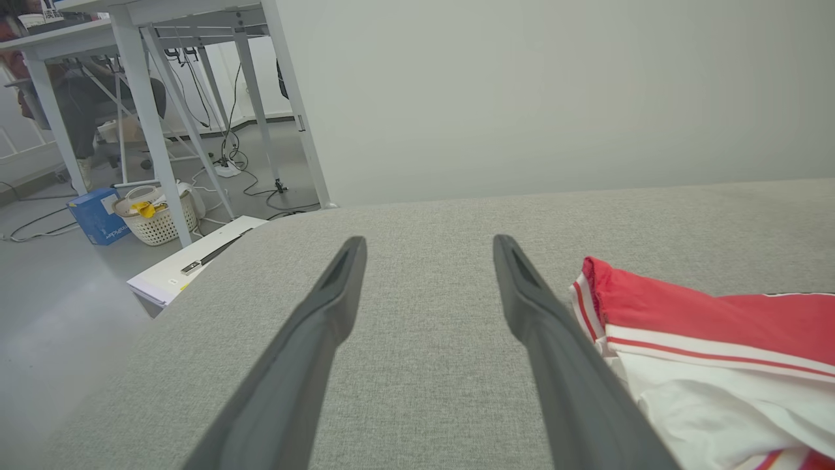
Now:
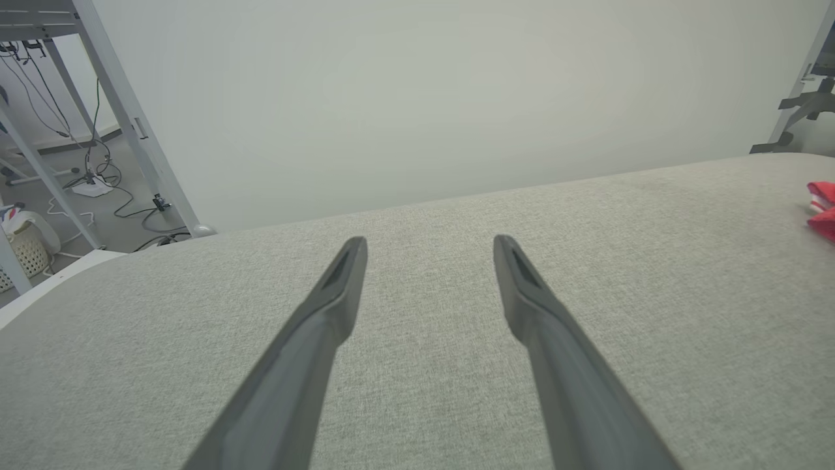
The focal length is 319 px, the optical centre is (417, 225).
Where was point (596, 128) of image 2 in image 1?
[694, 143]
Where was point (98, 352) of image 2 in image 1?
[308, 264]
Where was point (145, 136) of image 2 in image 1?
[303, 129]
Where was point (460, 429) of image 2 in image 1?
hidden
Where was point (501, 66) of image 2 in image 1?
[603, 81]
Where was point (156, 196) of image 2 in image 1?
[277, 180]
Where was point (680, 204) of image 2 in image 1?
[764, 211]
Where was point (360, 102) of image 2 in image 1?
[471, 109]
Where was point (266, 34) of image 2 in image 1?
[403, 53]
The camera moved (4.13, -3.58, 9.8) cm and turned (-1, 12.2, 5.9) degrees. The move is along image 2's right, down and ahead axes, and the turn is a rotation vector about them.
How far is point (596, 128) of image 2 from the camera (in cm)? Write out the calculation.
Same point in image 1: (694, 143)
Lens distortion: too large to triangulate
Depth ~ 58.7 cm
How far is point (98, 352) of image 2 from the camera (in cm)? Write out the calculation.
Same point in image 1: (308, 264)
Lens distortion: too large to triangulate
Depth ~ 20.7 cm
